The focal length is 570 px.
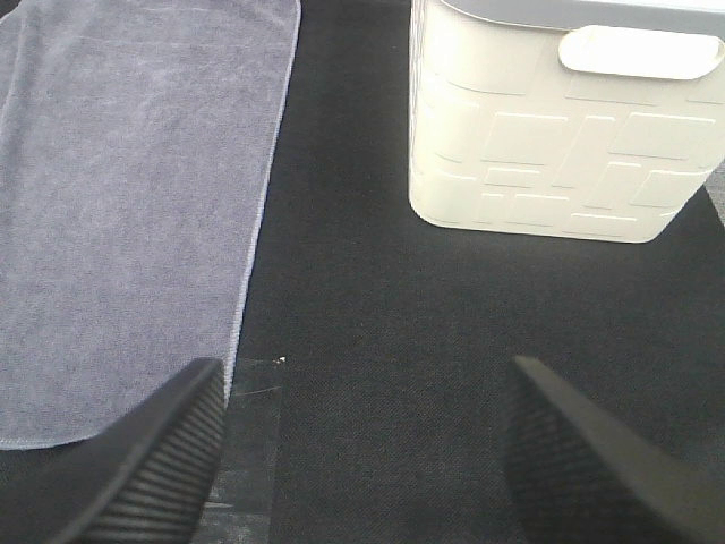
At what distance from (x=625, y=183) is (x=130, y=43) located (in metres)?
0.516

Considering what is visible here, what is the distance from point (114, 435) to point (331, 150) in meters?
0.462

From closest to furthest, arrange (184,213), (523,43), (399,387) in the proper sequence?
(523,43)
(399,387)
(184,213)

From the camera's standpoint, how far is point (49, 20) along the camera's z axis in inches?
25.00

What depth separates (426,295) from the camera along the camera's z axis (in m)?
0.434

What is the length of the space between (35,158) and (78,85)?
10.8cm

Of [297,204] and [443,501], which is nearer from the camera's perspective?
[443,501]

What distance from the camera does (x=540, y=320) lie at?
427mm

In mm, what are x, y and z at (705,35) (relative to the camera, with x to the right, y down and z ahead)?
(184, -116, 307)

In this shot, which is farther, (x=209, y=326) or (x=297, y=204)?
(x=297, y=204)

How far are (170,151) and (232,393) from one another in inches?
9.79

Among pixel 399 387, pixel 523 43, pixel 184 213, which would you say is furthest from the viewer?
pixel 184 213

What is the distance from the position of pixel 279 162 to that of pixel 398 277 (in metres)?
0.163

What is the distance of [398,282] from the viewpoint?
0.440 metres

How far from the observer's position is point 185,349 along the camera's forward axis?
1.280ft

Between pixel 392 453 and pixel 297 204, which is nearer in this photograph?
pixel 392 453

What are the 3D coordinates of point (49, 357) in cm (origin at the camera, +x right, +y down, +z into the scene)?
(-20.8, 7.0, 38.0)

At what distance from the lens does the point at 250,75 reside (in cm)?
59.7

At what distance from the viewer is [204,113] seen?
55.1 cm

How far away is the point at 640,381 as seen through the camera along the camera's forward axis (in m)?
0.400

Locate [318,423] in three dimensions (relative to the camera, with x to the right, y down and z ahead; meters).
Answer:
(-0.028, 0.109, 0.364)

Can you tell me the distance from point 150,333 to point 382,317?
6.45 inches

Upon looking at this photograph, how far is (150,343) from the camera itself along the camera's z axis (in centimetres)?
39.1
